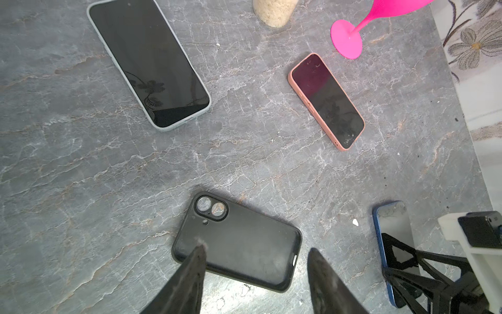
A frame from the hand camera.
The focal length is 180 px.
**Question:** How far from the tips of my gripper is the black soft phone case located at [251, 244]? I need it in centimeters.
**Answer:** 13.7 centimeters

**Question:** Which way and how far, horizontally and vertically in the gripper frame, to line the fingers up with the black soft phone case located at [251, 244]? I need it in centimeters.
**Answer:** 0.4 centimeters to the left / 10.4 centimeters down

